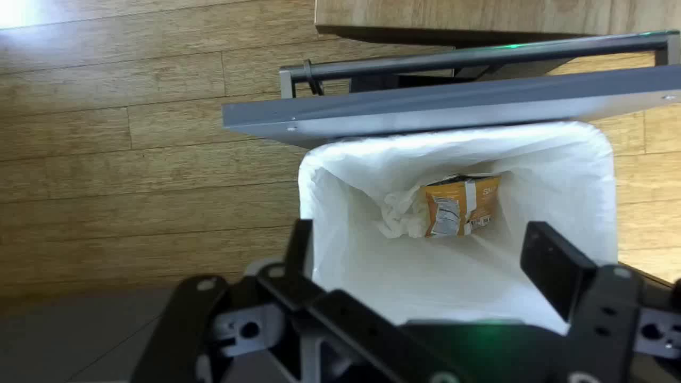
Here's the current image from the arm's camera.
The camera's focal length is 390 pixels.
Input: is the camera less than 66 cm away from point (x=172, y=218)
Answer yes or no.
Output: No.
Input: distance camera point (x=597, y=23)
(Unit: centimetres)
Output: 40.7 cm.
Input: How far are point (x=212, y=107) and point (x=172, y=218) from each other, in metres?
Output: 0.404 m.
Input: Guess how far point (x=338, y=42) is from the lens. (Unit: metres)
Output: 1.241 m.
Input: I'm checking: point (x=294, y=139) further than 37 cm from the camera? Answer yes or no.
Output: Yes.
